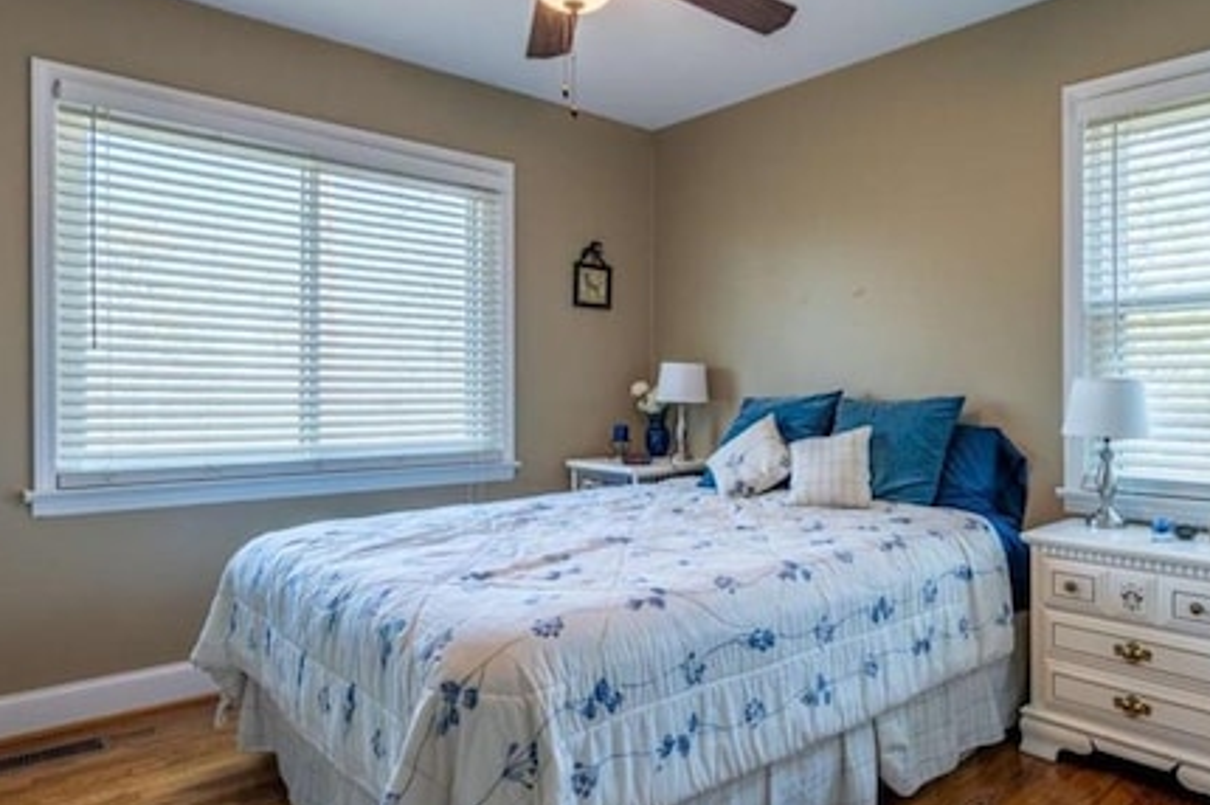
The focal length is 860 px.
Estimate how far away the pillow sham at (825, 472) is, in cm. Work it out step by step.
Edges: (789, 467), (869, 467)
Actual size ~ 28.7 cm
Size in pixels = 869 - 789 = 80 px
Distance = focal length * actual size / size in pixels = 860 * 28.7 / 80 = 308.5 cm
